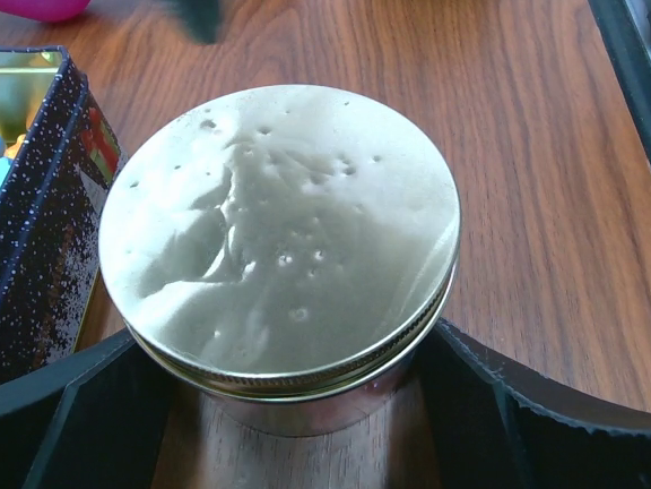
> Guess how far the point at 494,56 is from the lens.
23.1 centimeters
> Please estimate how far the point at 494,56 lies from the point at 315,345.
21.1 centimeters
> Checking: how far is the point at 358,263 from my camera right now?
9.1 centimeters
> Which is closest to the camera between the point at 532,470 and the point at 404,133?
The point at 532,470
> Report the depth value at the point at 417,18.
25.0 centimeters
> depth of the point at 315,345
8.2 centimeters
